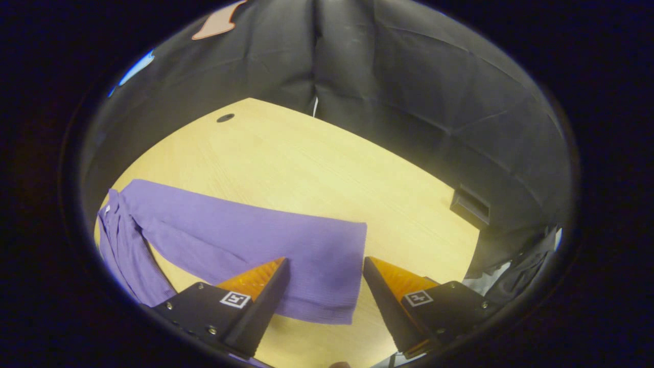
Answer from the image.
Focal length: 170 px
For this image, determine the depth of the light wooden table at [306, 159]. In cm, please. The camera is 24.0 cm from the light wooden table at [306, 159].
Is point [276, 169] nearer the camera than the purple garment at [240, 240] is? Nope.
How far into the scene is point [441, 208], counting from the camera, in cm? 20.0 cm or so.
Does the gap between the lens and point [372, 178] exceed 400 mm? Nope.
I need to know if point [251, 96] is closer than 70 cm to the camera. Yep.
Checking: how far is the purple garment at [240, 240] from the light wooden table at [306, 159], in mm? roughly 158 mm
